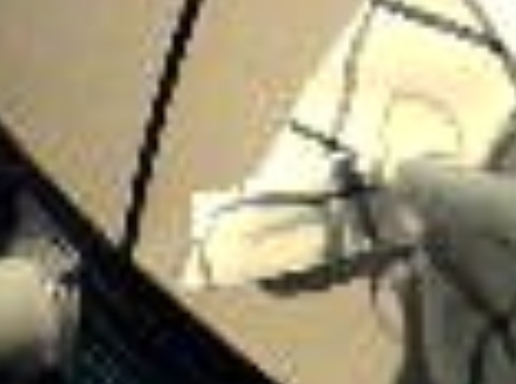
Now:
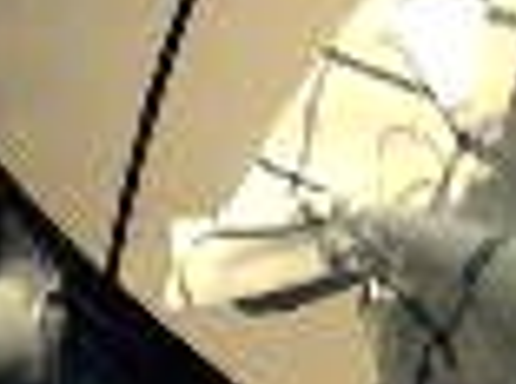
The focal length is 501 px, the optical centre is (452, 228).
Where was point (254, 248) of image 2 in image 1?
[280, 223]
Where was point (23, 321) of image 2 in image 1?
[36, 301]
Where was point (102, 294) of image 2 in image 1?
[119, 274]
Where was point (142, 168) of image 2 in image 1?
[155, 151]
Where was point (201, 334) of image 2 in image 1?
[223, 315]
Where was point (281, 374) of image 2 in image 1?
[306, 359]
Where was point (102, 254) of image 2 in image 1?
[118, 234]
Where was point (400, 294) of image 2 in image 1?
[447, 273]
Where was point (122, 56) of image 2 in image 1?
[139, 24]
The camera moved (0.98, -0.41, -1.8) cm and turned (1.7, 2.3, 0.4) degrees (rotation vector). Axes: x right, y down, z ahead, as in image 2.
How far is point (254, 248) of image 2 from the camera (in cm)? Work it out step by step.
Match in image 1: (280, 223)
Lens distortion: too large to triangulate
Depth ≈ 15.9 cm
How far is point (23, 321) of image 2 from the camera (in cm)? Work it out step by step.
Match in image 1: (36, 301)
Lens distortion: too large to triangulate
Depth ≈ 35.2 cm
